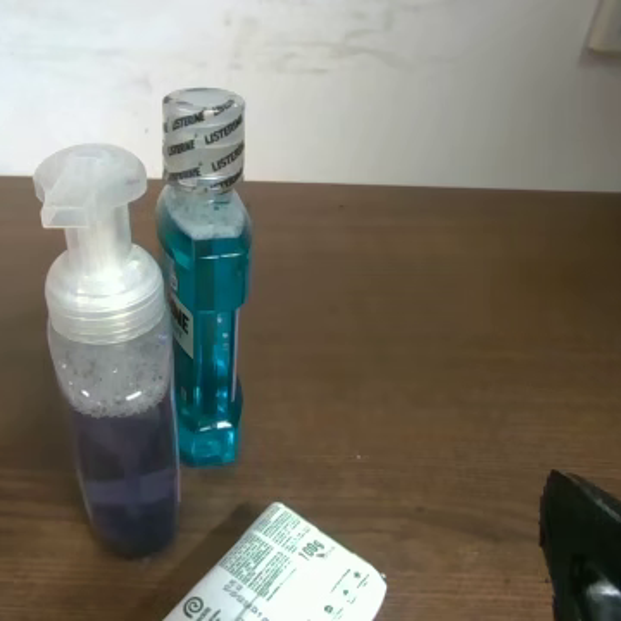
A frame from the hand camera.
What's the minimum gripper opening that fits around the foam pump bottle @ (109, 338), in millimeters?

approx. 41 mm

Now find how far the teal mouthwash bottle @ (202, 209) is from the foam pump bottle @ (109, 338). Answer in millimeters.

approx. 64 mm

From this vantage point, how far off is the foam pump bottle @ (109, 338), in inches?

approx. 7.3 in

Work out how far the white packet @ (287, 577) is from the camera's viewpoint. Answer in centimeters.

approx. 20.7 cm

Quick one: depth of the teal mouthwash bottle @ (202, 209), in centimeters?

approx. 21.4 cm

